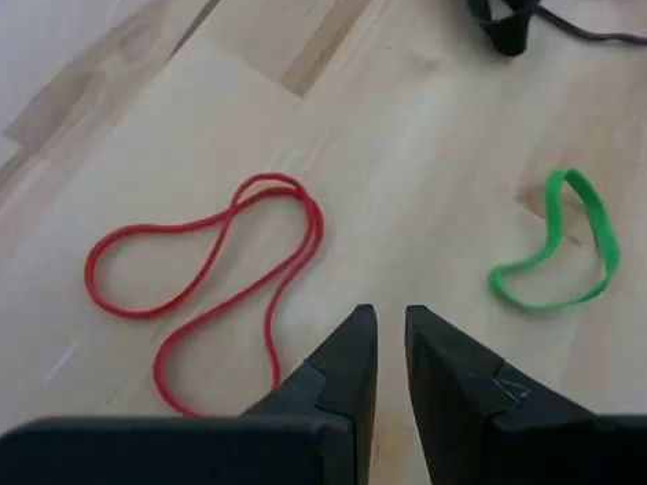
Let me check the distance from pixel (528, 47) to pixel (401, 360). I need it in inches.
5.7
Can you tell me which is farther away, pixel (401, 360) or pixel (528, 47)?
pixel (528, 47)
Tell me how far into the scene pixel (143, 223) sits, measured from the camera. I need it in inches.
5.4
Need depth of pixel (99, 315) from the camera. I need it in inches.
5.0
